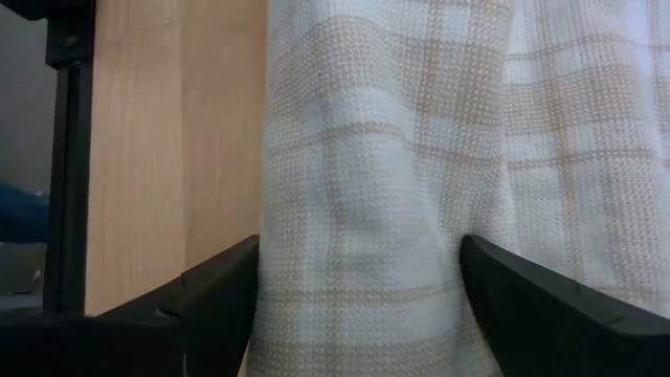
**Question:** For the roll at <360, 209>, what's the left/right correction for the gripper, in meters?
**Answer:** 0.004 m to the left.

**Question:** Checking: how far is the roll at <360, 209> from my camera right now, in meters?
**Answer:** 0.087 m.

